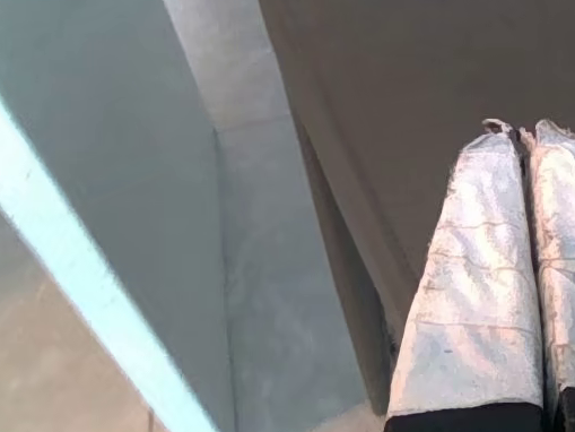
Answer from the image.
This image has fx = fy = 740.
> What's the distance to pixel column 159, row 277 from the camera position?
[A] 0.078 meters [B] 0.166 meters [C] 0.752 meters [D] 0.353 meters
[C]
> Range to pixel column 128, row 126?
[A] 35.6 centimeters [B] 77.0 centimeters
[B]
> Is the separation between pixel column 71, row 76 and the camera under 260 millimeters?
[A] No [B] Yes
[A]
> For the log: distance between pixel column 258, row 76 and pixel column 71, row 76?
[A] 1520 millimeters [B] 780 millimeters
[B]
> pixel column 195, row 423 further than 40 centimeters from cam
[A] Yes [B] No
[A]
